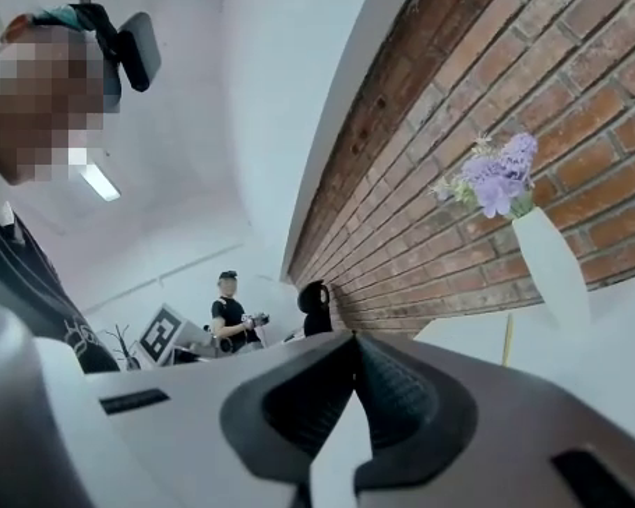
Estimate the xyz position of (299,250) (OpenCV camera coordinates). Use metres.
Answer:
(-0.161, -0.029, 1.878)

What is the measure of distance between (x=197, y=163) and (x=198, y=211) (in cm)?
79.2

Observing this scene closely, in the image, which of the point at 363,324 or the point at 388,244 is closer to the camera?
the point at 388,244

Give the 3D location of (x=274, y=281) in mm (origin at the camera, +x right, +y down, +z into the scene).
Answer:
(-602, 380, 2964)

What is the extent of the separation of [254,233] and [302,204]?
228.2 centimetres

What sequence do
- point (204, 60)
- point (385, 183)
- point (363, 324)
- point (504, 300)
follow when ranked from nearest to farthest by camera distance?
1. point (504, 300)
2. point (385, 183)
3. point (363, 324)
4. point (204, 60)

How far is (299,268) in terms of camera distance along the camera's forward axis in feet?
7.125

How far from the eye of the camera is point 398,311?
2.795ft

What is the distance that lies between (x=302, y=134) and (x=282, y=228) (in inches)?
32.74

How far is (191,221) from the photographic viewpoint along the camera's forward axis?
3.082m

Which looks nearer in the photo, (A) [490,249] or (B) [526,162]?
(B) [526,162]

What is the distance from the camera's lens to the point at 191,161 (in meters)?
2.526

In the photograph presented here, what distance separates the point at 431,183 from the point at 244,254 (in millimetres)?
2917

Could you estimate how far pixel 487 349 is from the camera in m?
0.347

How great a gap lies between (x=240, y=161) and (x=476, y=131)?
83.75 inches

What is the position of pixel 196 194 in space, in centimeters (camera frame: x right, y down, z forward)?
(-198.2, -90.3, 317.1)

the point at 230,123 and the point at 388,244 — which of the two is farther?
the point at 230,123

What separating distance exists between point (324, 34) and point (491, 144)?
0.468 m

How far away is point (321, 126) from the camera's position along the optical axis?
1.844 ft

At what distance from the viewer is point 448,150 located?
0.377 meters

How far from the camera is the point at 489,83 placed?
231 mm

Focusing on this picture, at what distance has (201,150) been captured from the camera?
7.977 ft

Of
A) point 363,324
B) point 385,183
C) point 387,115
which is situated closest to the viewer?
point 387,115
